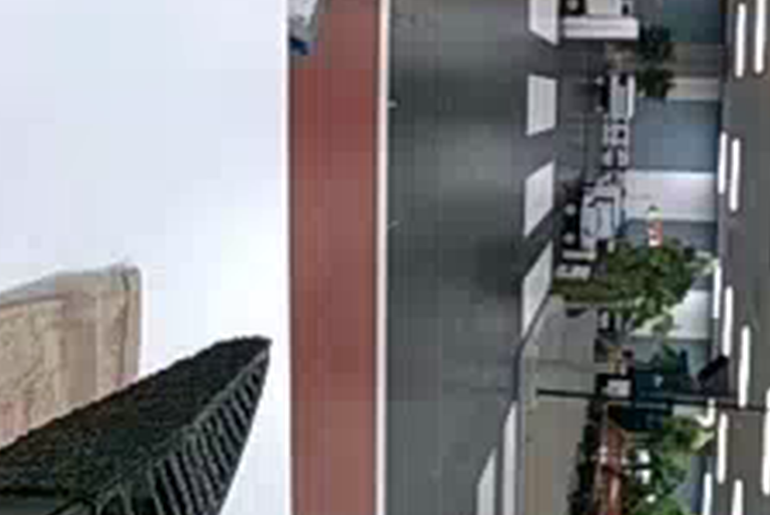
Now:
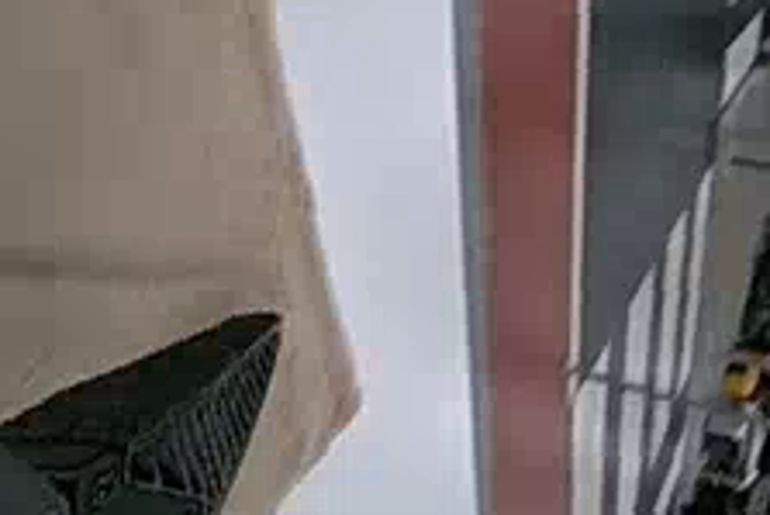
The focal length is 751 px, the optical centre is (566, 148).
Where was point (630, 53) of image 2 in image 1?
[430, 289]
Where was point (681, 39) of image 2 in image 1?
[479, 272]
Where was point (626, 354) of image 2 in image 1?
out of view
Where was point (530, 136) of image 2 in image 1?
[327, 385]
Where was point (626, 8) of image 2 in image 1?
[425, 245]
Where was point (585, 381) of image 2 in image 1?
out of view
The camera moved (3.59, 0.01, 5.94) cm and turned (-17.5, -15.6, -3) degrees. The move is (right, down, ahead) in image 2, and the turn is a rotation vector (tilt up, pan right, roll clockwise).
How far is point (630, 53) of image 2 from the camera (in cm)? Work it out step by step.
In image 1: (430, 289)
Lens distortion: small
With the camera's turn undone = (430, 289) rotated by (17.5, 15.6, 3) degrees = (637, 54)
Disparity in x = 637 - 630 = 7 px, too small to triangulate
Estimated depth ~ 403.5 cm
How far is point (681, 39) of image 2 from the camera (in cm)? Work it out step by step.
In image 1: (479, 272)
Lens distortion: small
With the camera's turn undone = (479, 272) rotated by (17.5, 15.6, 3) degrees = (686, 40)
Disparity in x = 686 - 681 = 5 px, too small to triangulate
Estimated depth ~ 502.4 cm
